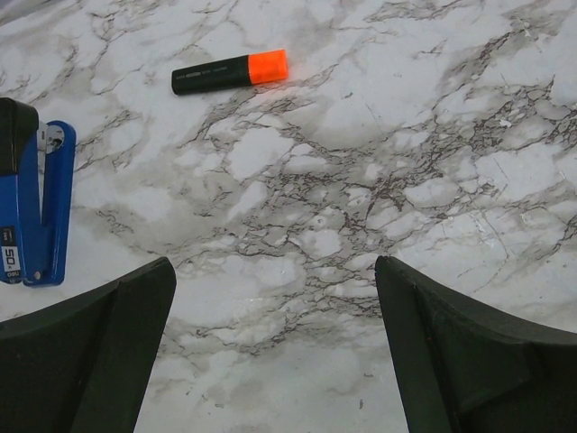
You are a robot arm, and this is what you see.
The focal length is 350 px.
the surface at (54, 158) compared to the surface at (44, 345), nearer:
the surface at (44, 345)
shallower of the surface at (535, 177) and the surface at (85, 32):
the surface at (535, 177)
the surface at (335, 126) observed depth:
29.7 cm
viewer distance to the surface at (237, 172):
29.9 cm
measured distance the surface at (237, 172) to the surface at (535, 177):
23.4 cm
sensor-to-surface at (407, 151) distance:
28.4 cm
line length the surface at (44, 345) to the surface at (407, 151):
27.0 cm
